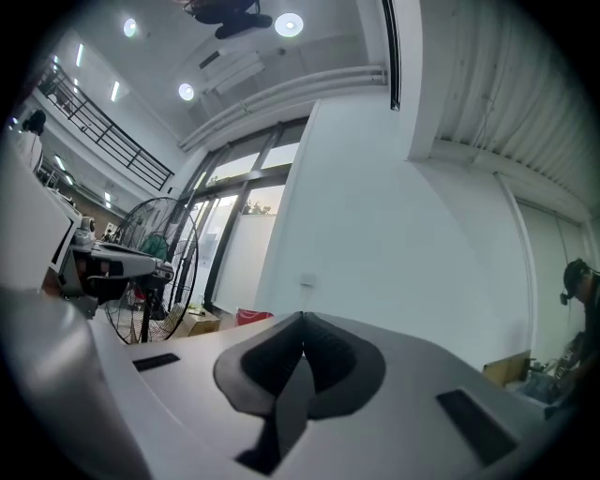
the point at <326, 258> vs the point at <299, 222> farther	point at <299, 222>
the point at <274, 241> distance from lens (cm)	116.8
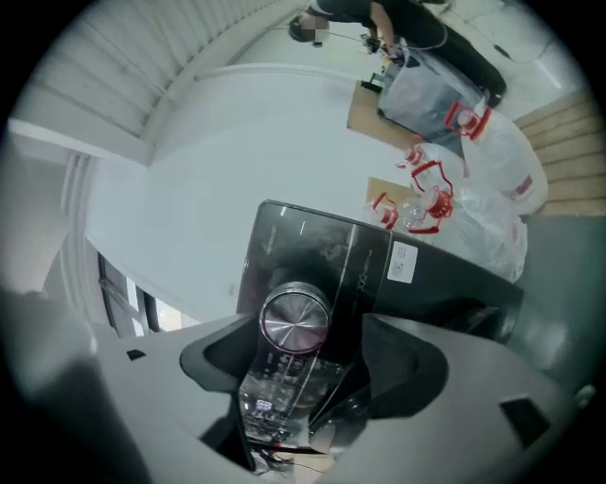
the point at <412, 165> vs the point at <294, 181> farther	point at <294, 181>
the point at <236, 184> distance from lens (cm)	88.1
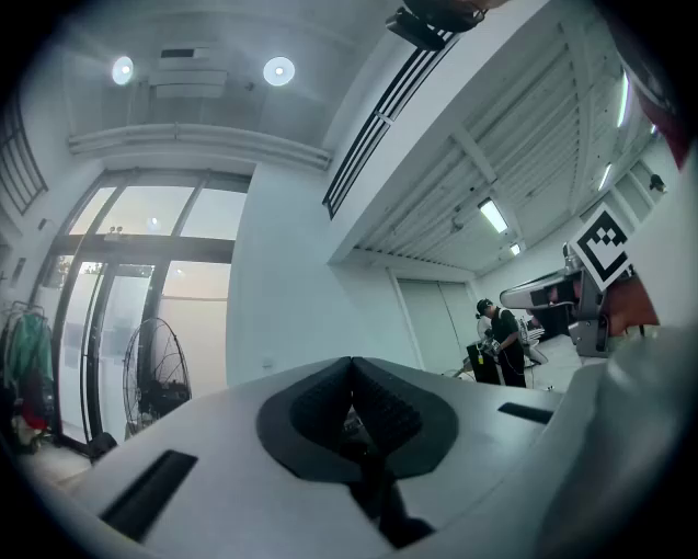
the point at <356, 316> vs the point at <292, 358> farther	point at <356, 316>
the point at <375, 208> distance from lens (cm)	160.0
